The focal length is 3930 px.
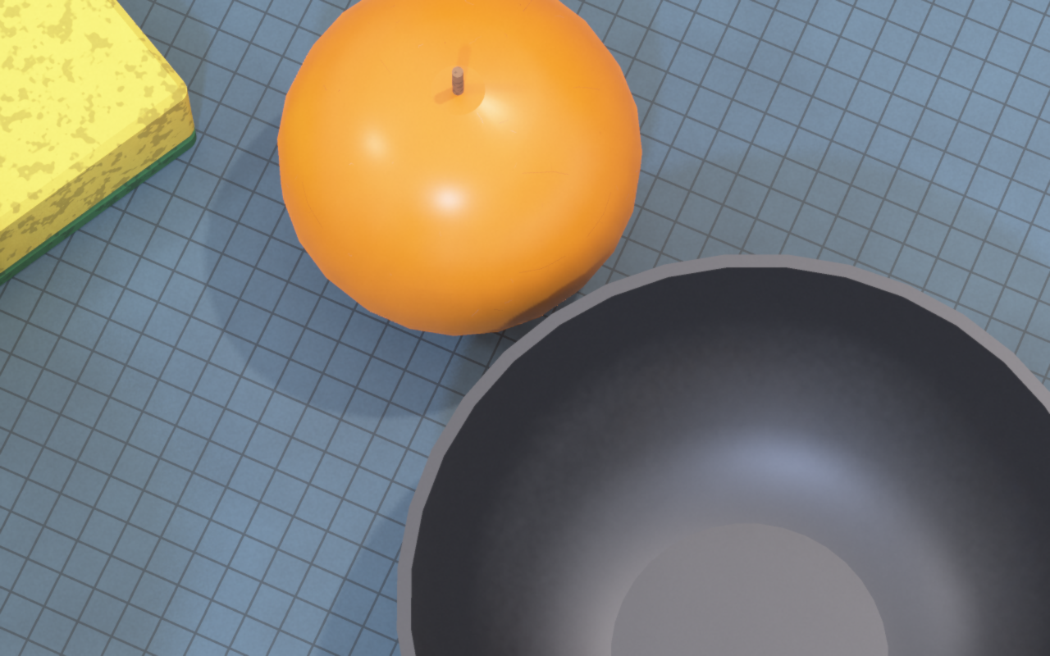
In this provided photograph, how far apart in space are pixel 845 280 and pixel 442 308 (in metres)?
0.088

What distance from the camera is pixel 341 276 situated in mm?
869

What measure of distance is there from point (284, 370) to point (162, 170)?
0.189 ft

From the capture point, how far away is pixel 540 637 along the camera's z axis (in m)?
0.876

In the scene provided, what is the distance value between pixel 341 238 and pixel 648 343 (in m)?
0.073

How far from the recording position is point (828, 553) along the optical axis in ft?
2.914

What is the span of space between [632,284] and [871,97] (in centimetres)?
10.4

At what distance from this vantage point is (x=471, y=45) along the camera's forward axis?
0.852 m

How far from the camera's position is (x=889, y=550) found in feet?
2.910

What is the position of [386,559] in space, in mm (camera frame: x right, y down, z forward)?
(-31, 53, 891)

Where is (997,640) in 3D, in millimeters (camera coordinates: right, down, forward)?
(104, 69, 870)

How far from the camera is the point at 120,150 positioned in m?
0.894

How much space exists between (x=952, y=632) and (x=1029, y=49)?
14.7 cm

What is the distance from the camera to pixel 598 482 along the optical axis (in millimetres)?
885

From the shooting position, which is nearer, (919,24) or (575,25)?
(575,25)

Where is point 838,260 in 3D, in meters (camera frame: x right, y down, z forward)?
(0.073, -0.016, 0.915)

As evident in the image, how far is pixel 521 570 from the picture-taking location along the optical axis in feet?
2.871

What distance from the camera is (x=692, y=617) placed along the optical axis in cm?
88.3

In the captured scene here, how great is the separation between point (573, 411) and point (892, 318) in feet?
0.241

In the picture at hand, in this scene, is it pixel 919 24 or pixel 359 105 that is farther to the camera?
pixel 919 24
